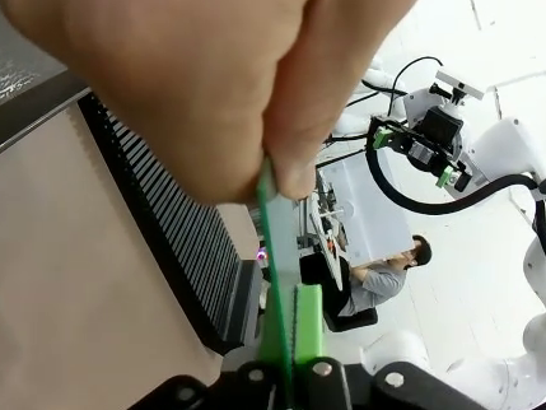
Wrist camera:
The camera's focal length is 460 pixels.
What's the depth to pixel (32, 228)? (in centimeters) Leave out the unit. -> 30.7
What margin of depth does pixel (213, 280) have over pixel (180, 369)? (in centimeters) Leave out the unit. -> 10.5
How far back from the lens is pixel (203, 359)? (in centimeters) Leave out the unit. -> 52.6
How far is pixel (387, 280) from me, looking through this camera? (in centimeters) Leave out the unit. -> 310.8
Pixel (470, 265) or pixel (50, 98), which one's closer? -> pixel (50, 98)
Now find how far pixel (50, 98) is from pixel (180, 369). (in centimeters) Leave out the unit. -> 30.2
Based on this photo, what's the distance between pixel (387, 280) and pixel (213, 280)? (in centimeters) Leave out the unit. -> 271.7
